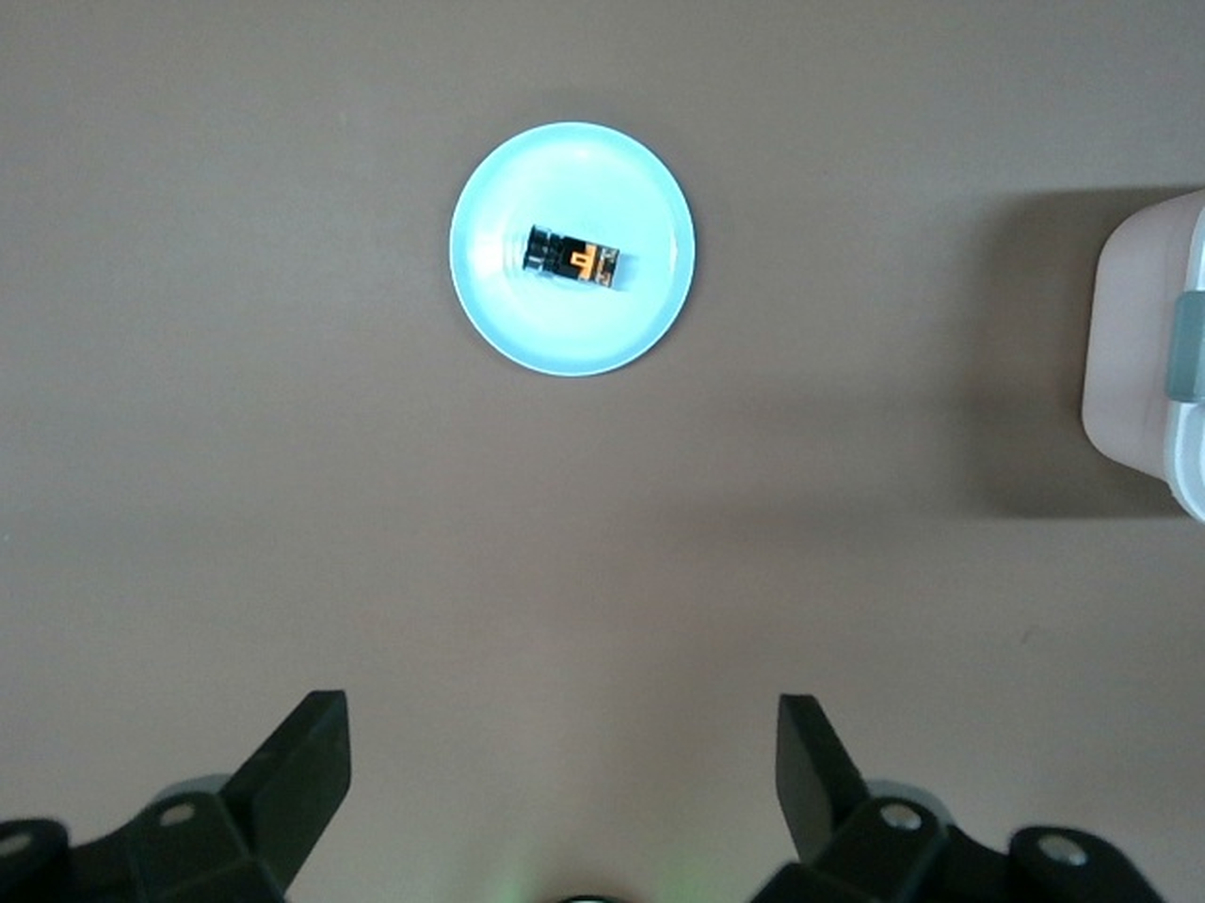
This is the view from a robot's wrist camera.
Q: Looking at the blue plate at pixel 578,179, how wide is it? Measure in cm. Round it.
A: 18 centimeters
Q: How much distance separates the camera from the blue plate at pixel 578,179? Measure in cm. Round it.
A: 55 centimeters
